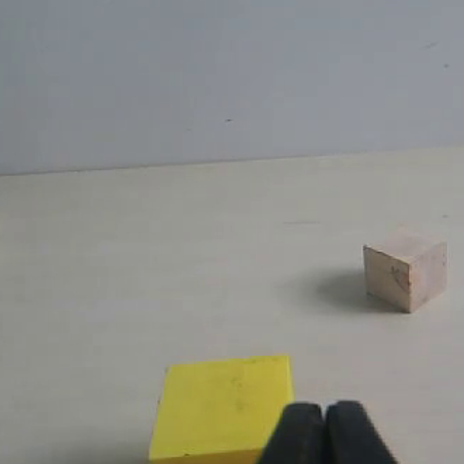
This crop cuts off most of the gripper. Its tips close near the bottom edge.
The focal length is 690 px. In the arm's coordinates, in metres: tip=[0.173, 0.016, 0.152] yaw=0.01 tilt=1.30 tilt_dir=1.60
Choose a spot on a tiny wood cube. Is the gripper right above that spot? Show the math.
Tiny wood cube: pixel (407, 270)
Spot straight below the gripper: below the image
Error right in the image ≈ 0.048 m
Error up in the image ≈ 0.275 m
Image right, in the arm's axes = (cos(yaw), sin(yaw)) = (cos(0.01), sin(0.01)) = (1.000, 0.010)
Image up, in the arm's axes = (-sin(yaw), cos(yaw)) = (-0.010, 1.000)
Move = error right * image right + error up * image up = 0.048 * (1.000, 0.010) + 0.275 * (-0.010, 1.000) = (0.045, 0.275) m
Goal = tip + move = (0.173, 0.016) + (0.045, 0.275) = (0.218, 0.291) m
Length of the move = sqrt(0.045^2 + 0.275^2) = 0.279 m
Lined up (within 0.02 m)? 0.279 >= 0.02, so no
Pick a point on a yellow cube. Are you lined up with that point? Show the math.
Yellow cube: pixel (217, 437)
Spot straight below the gripper: below the image
Error right in the image ≈ -0.051 m
Error up in the image ≈ 0.118 m
Image right, in the arm's axes = (cos(yaw), sin(yaw)) = (cos(0.01), sin(0.01)) = (1.000, 0.010)
Image up, in the arm's axes = (-sin(yaw), cos(yaw)) = (-0.010, 1.000)
Move = error right * image right + error up * image up = -0.051 * (1.000, 0.010) + 0.118 * (-0.010, 1.000) = (-0.052, 0.117) m
Goal = tip + move = (0.173, 0.016) + (-0.052, 0.117) = (0.121, 0.133) m
Length of the move = sqrt((-0.052)^2 + 0.117^2) = 0.128 m
Lined up (within 0.02 m)? 0.128 >= 0.02, so no
